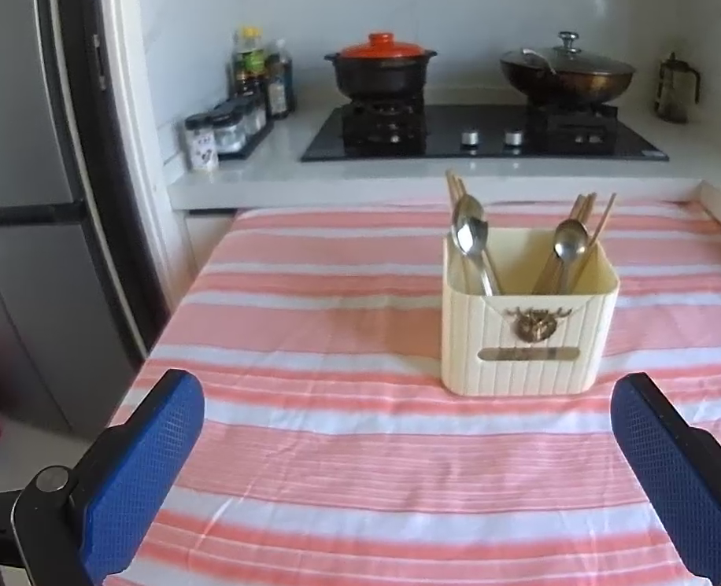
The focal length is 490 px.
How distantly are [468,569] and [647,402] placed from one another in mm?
295

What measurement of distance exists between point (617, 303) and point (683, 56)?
0.99 metres

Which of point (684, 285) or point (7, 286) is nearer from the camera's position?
point (684, 285)

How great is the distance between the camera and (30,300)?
1008mm

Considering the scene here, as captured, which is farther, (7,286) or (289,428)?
(7,286)

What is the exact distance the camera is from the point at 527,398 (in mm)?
455

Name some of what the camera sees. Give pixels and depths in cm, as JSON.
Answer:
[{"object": "black gas hob", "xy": [481, 134], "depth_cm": 97.9}, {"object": "cream ribbed utensil holder", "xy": [530, 326], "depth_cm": 40.5}, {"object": "counter", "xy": [331, 503], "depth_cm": 38.1}, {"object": "lidded wok", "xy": [567, 75], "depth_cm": 82.4}, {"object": "orange lid", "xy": [382, 46], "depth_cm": 93.3}]

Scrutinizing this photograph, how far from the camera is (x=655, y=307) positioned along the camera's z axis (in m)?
0.54

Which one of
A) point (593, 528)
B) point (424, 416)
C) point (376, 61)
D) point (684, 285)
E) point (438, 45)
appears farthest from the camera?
point (438, 45)

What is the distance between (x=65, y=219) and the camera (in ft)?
2.82

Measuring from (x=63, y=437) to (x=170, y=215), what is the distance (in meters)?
1.00

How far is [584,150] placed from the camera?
876mm

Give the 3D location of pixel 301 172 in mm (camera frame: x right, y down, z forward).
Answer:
(-108, -216, 859)

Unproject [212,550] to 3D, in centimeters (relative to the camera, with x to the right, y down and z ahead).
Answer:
(-12.3, 21.1, 34.4)

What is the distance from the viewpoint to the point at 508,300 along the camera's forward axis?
15.61 inches

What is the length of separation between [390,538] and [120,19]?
0.81 metres

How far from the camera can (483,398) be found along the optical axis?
462mm

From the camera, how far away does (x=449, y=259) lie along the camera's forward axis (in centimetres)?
45.7
